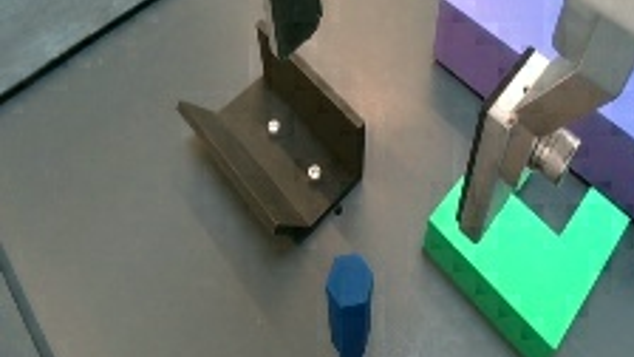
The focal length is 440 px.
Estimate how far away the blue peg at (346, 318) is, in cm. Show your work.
True span ≈ 1.9 cm
Endpoints: (329, 318), (369, 318)
Apparent span = 369 - 329 = 40 px
Distance from the camera = focal length · true span / apparent span = 440 · 1.9 / 40 = 20.9 cm
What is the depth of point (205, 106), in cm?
38.8
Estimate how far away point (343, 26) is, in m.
0.432
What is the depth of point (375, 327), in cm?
30.2
